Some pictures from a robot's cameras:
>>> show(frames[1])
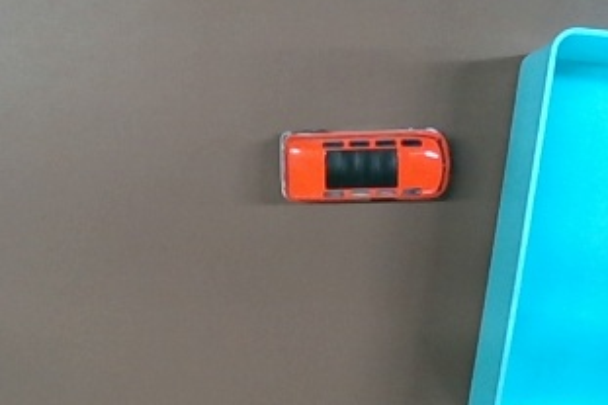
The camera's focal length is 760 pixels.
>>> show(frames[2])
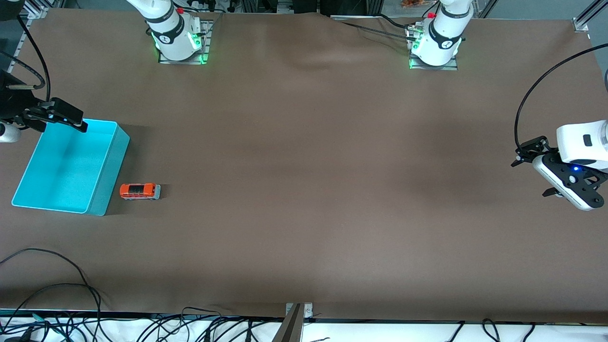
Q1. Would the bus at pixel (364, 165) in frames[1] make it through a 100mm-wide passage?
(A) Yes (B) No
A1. A

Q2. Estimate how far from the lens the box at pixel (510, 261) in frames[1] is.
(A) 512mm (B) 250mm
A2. A

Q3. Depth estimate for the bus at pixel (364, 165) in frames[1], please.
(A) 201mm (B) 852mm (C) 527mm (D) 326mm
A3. C

